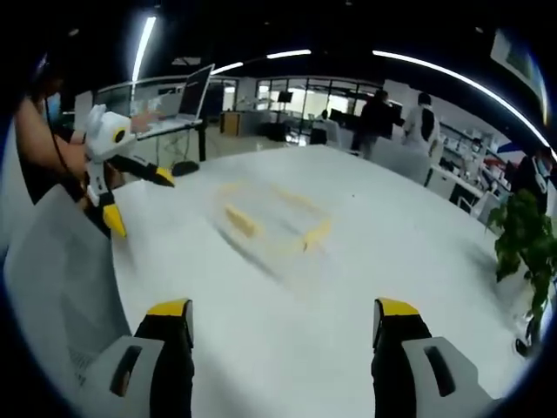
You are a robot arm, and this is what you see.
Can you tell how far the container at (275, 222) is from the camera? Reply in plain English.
The camera is separated from the container at (275, 222) by 372 millimeters.
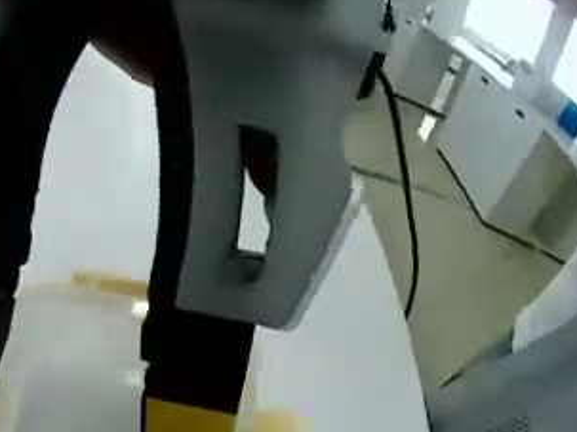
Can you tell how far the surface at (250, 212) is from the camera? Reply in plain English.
The camera is separated from the surface at (250, 212) by 350 millimeters.
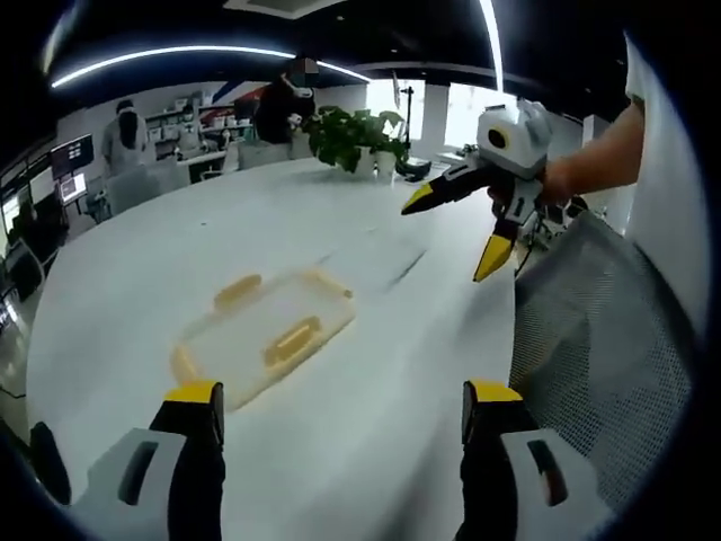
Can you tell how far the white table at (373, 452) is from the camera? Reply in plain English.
The camera is separated from the white table at (373, 452) by 139 millimeters.
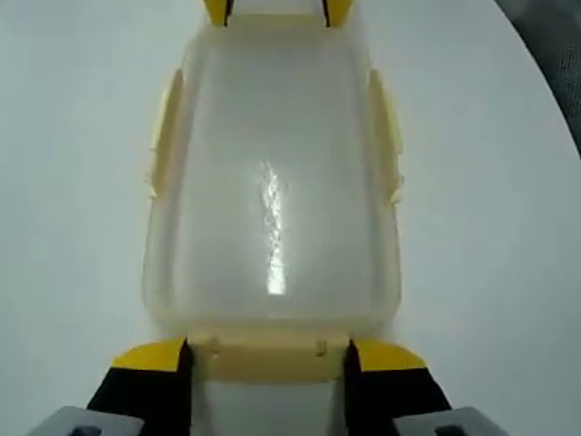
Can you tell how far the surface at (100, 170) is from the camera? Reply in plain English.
The camera is separated from the surface at (100, 170) by 155 millimeters.
